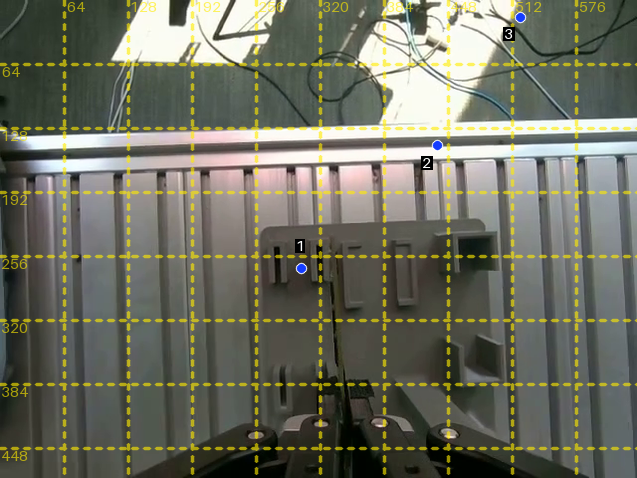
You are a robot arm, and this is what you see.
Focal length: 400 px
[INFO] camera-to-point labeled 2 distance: 0.4 metres.
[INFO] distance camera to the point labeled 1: 0.4 metres.
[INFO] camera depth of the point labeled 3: 1.3 metres.
